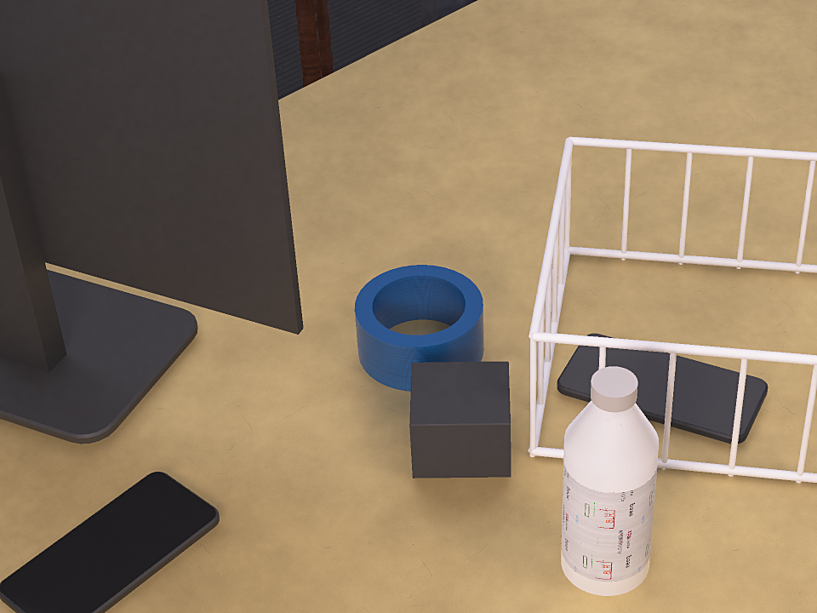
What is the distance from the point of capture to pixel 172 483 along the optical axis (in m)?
1.22

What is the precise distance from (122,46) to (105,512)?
13.67 inches

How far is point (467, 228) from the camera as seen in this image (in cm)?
146.6

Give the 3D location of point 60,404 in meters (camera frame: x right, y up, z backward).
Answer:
(-0.278, -0.079, -1.293)

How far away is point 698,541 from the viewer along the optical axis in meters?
1.17

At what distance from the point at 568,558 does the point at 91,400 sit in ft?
1.36

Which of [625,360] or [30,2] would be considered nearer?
[30,2]

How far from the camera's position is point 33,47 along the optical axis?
113.8 centimetres

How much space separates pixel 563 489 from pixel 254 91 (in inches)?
13.40

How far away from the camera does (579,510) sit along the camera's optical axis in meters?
1.09

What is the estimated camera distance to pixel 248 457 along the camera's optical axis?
125.2cm

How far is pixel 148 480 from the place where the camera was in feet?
4.02

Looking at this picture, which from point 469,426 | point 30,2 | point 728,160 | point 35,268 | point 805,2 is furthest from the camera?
point 805,2

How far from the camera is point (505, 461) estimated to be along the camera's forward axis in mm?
1211

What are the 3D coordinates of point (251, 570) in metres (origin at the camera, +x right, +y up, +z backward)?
(-0.113, -0.190, -1.163)

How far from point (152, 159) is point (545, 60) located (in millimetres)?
640

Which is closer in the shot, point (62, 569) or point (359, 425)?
point (62, 569)

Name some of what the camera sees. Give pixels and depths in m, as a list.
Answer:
- phone (693, 390): 1.277 m
- bottle (608, 488): 1.062 m
